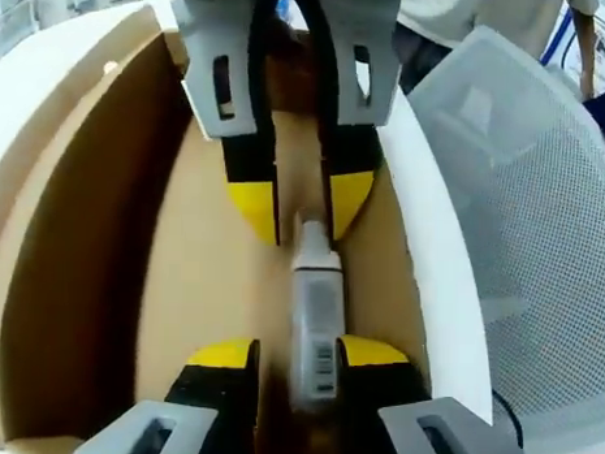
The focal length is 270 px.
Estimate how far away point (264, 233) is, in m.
0.138
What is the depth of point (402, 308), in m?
0.092
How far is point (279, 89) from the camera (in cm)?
23.1
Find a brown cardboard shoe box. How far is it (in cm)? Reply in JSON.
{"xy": [111, 259], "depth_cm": 13.9}
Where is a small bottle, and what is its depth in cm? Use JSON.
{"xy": [316, 266], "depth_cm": 14.3}
